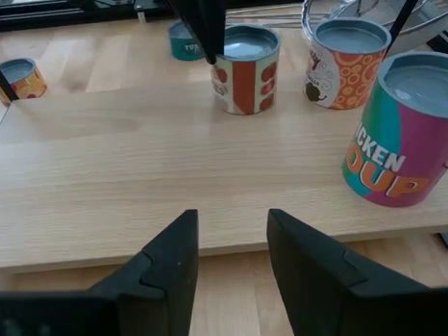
If the red-labelled can at pixel (x=247, y=69) were slid straight toward the pink can at pixel (x=415, y=125), would it move left or right across the image?
1) right
2) left
Answer:
1
Compared with the pink can at pixel (x=415, y=125), which side edge of the frame is the red-labelled can at pixel (x=247, y=69) closer to, left or right?
1) left
2) right
Answer:
1
If the pink can at pixel (x=415, y=125) and the red-labelled can at pixel (x=247, y=69) were towed in a line straight toward the camera, would the red-labelled can at pixel (x=247, y=69) be in front?
1) yes
2) no
Answer:
2
In OpenGL-style texture coordinates with v = 0 at the bottom of the image, which has the greater v, the pink can at pixel (x=415, y=125) or the red-labelled can at pixel (x=247, y=69)?
1) the pink can
2) the red-labelled can
Answer:
2
